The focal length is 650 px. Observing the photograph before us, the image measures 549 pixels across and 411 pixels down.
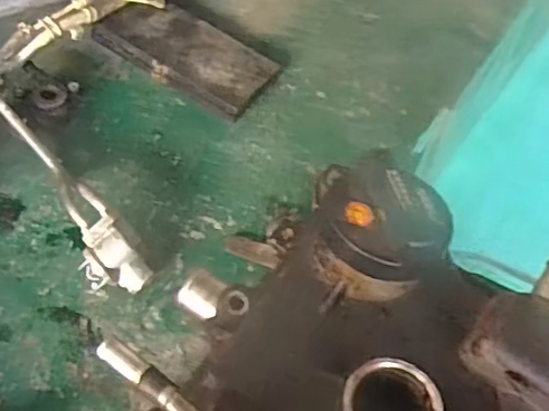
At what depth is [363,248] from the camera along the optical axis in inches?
10.59

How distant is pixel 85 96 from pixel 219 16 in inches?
12.86

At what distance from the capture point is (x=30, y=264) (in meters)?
0.886

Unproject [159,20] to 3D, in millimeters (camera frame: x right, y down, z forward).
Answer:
(-211, -333, 1168)

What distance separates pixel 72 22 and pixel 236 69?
28.2 centimetres

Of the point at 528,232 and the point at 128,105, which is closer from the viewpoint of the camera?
the point at 528,232

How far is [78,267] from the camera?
2.865ft

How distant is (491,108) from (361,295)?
538mm

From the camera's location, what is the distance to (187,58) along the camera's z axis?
112.7 centimetres

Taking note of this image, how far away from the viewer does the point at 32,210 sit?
932 mm

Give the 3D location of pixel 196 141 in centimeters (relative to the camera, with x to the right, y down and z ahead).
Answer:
(-13.2, -10.5, 106.4)

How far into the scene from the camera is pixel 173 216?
969 millimetres

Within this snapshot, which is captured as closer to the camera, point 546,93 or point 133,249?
point 546,93

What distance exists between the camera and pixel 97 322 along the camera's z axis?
85.2cm

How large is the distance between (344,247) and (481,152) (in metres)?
0.562

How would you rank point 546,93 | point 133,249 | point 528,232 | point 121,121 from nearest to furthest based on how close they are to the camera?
point 546,93, point 528,232, point 133,249, point 121,121

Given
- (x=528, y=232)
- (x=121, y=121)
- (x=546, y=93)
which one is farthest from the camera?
(x=121, y=121)

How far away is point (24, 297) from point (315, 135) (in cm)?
55.4

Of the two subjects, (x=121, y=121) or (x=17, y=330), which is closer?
(x=17, y=330)

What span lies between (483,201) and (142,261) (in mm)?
439

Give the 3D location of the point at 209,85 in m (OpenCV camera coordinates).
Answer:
(-0.113, -0.202, 1.099)

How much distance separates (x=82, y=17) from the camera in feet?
3.421

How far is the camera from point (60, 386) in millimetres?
796
